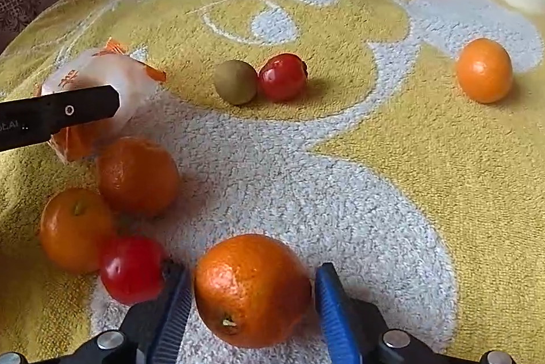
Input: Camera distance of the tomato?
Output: approximately 12.8 cm
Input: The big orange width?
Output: approximately 3.9 cm
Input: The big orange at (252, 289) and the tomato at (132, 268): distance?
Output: approximately 5.2 cm
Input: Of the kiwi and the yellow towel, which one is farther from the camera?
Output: the kiwi
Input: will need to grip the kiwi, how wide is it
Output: approximately 2.6 cm
